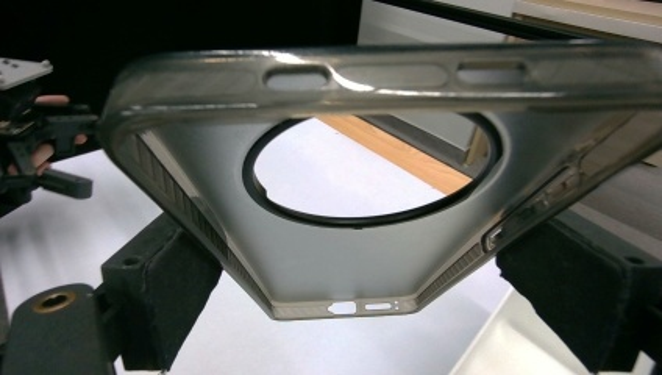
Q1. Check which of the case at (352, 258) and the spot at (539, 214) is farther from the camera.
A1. case at (352, 258)

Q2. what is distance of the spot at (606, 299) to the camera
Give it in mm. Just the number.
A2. 65

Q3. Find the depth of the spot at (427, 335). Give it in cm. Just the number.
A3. 33.1

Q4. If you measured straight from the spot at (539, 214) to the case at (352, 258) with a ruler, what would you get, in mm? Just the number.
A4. 48

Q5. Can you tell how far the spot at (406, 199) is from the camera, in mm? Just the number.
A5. 489

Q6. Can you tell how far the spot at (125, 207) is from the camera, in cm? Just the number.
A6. 45.2

